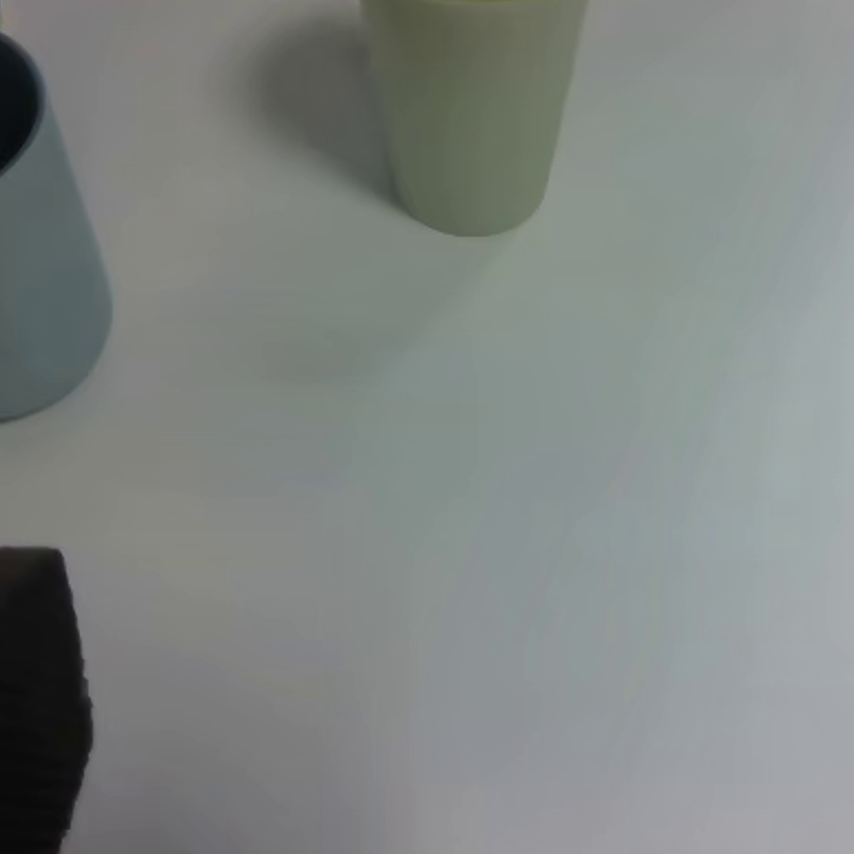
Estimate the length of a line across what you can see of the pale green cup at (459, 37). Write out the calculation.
Real size ≈ 6.3 cm
Opposite edges: (370, 53), (581, 16)
Size in the image = sqrt((581 - 370)^2 + (53 - 16)^2) = 214 px
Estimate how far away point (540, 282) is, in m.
0.43
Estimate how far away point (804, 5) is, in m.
0.53
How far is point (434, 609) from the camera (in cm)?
36.2
